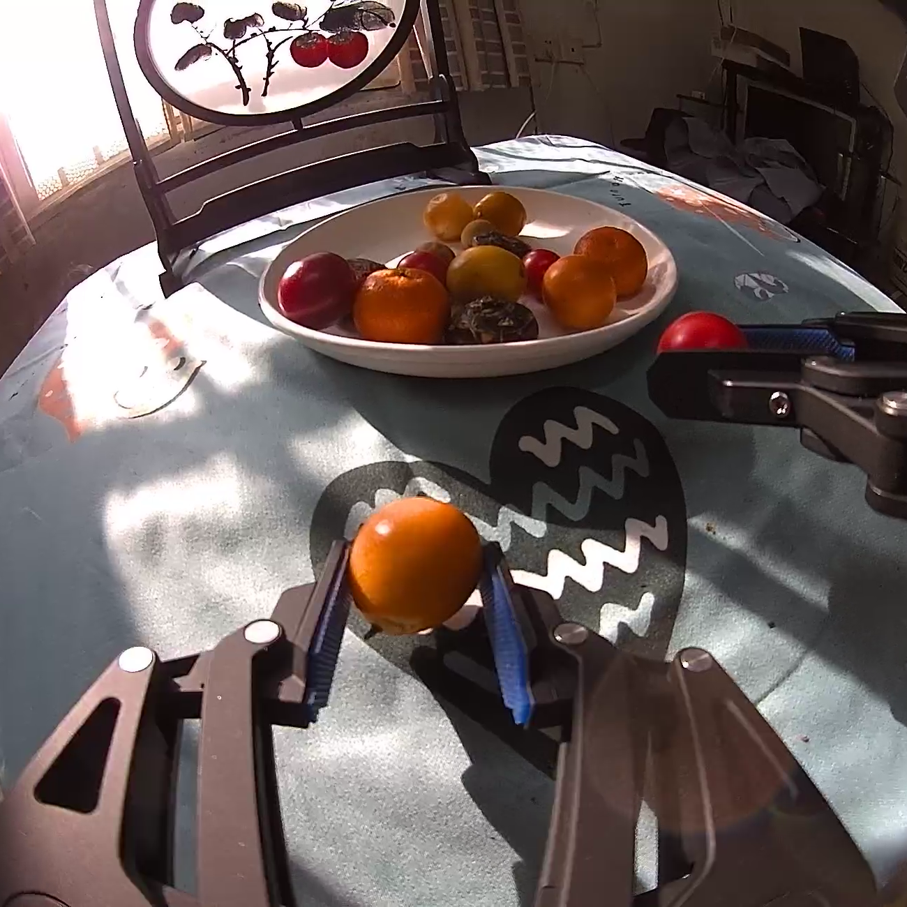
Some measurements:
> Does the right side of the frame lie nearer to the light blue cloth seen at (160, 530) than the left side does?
no
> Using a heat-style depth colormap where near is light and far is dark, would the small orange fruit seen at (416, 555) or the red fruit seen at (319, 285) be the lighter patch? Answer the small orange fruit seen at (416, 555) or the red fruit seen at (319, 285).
the small orange fruit
